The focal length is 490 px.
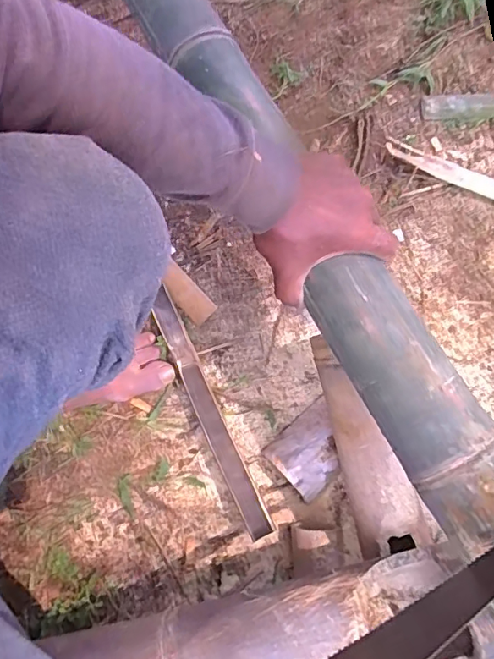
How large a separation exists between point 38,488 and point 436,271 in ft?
1.888

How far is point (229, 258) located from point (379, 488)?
32.2 cm

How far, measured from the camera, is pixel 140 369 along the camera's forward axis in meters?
0.587

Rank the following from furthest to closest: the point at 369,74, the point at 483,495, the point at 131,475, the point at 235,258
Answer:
the point at 369,74 → the point at 235,258 → the point at 131,475 → the point at 483,495

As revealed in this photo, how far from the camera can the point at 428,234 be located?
693 mm

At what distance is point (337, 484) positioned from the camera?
617mm

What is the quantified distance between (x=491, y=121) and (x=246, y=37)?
37.7cm

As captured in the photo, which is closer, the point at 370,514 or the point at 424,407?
the point at 424,407

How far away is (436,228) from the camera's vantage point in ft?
2.283

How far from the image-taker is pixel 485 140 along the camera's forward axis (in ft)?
2.383

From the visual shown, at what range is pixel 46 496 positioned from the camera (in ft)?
1.868

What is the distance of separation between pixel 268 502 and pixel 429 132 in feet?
1.819

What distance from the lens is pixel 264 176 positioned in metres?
0.337

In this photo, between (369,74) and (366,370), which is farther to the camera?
(369,74)

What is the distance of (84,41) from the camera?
0.790 ft

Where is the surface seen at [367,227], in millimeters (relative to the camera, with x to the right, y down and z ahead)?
(92, -79, 385)

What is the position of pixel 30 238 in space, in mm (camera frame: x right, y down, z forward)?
(-90, -38, 195)

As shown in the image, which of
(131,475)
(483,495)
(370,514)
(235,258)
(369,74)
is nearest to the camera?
(483,495)

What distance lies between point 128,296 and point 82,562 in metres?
0.447

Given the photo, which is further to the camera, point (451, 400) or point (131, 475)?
point (131, 475)

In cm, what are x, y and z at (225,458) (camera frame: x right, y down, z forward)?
(-2.7, 14.7, 57.5)

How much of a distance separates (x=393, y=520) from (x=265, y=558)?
0.535 feet

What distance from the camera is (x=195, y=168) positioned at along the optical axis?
1.033ft
